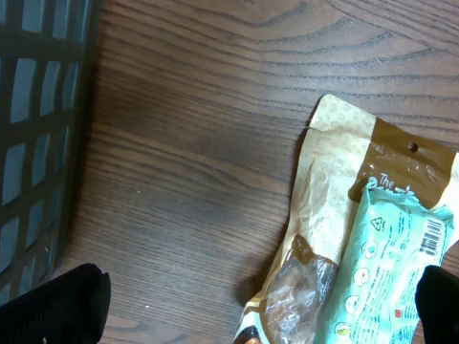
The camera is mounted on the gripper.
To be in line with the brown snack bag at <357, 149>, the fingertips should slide 7 cm right.
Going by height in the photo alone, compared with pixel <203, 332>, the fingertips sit higher.
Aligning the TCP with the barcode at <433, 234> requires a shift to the right.
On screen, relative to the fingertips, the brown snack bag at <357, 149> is higher.
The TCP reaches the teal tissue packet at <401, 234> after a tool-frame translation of 10 cm right, 6 cm down and 10 cm forward.
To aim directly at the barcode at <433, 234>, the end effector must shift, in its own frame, down.
